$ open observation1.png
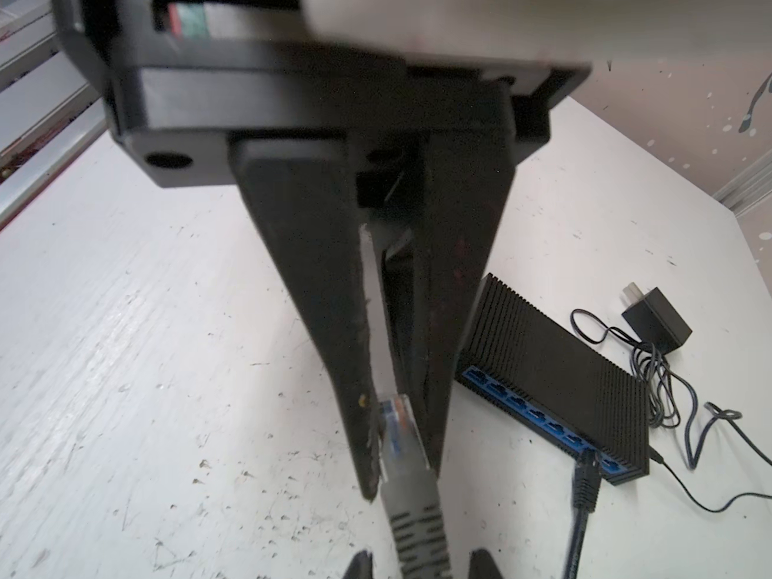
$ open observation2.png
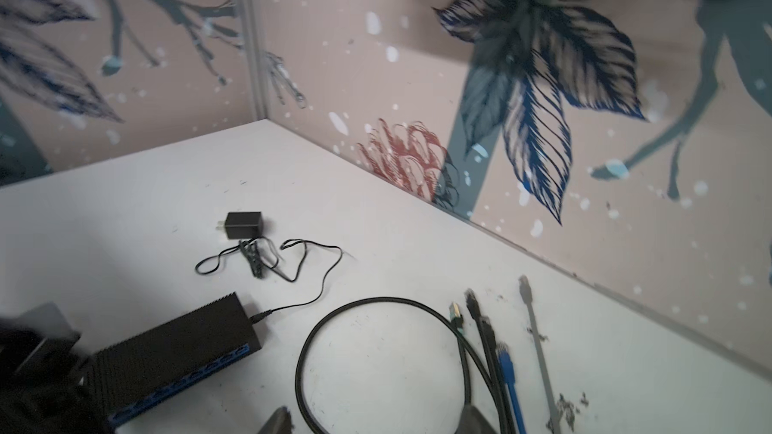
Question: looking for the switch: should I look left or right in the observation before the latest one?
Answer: right

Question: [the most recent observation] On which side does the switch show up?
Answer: left

